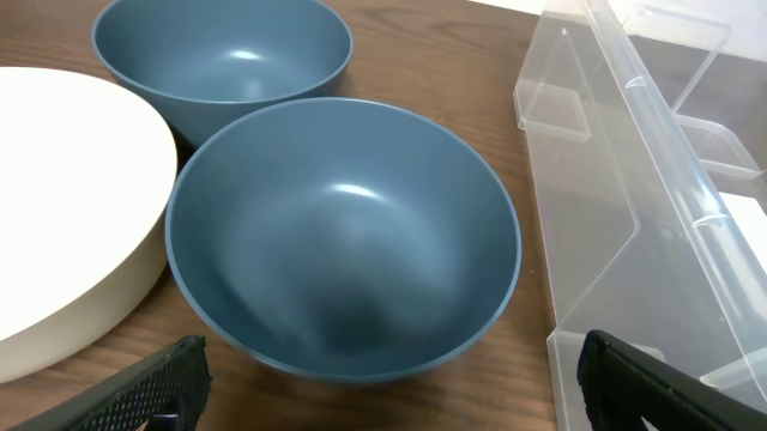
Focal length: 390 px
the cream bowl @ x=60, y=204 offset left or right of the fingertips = 198 millimeters left.
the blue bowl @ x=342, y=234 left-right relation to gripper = Left.
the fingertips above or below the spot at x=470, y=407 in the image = Above.
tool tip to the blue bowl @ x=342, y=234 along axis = 152 millimeters.
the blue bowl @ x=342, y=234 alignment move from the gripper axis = 28 millimeters left, 50 millimeters down.
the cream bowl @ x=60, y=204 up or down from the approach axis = Down.
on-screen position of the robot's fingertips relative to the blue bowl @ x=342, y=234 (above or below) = Below.
